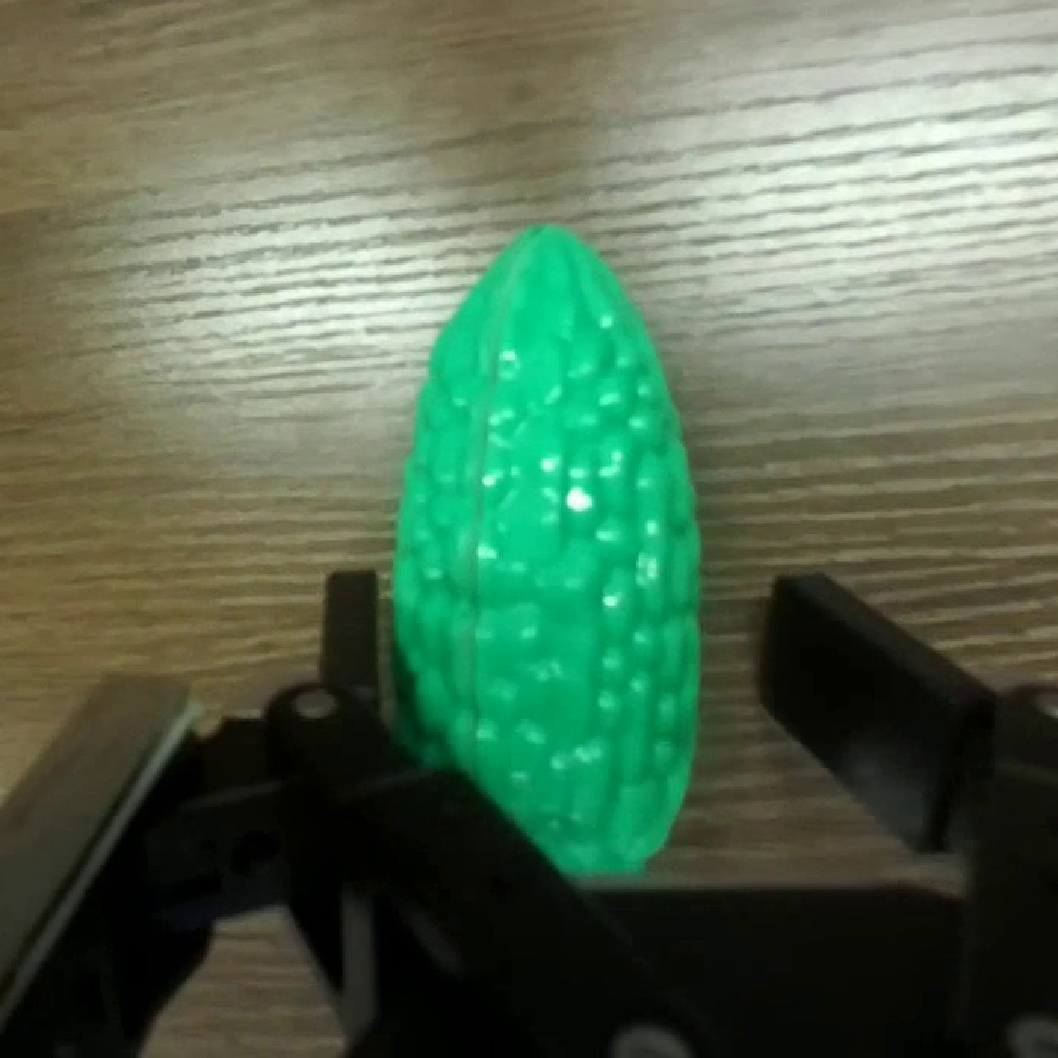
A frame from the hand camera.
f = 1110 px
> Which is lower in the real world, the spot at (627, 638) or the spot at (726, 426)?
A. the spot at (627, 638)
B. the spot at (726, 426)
B. the spot at (726, 426)
